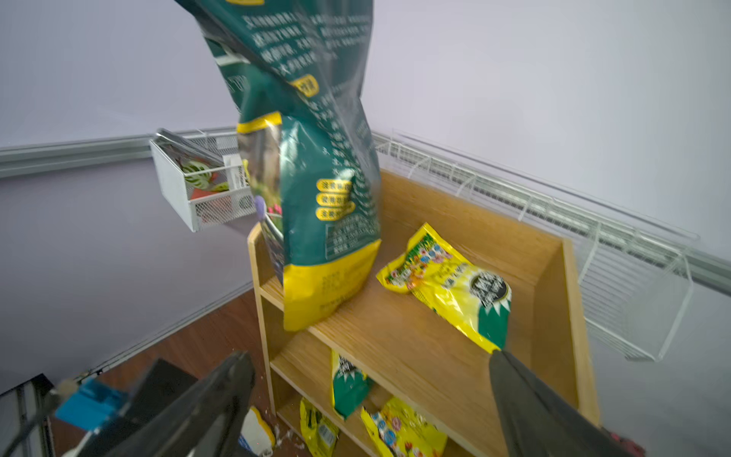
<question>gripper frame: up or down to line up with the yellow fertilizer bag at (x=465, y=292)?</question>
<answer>down</answer>
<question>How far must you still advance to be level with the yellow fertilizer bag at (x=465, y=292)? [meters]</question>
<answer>0.167 m</answer>
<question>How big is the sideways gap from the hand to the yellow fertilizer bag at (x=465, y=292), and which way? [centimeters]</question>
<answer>11.1 cm to the right</answer>
